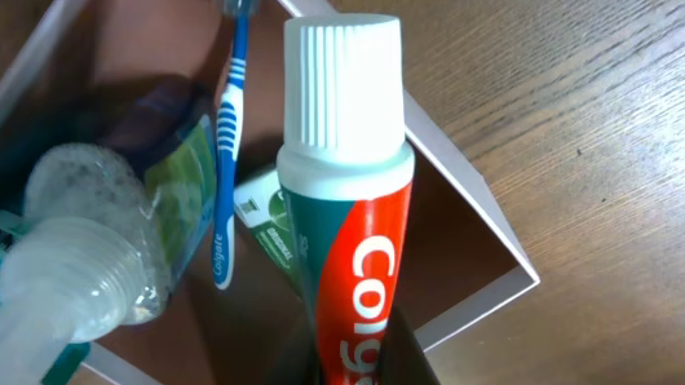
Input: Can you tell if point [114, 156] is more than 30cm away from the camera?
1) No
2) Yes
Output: 1
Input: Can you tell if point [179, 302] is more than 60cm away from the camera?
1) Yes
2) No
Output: 2
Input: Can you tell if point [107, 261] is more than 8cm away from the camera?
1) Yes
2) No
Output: 1
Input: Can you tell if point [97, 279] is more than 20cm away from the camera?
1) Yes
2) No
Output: 2
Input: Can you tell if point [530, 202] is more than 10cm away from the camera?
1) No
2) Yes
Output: 2
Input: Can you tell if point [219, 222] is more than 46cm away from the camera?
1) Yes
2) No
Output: 2
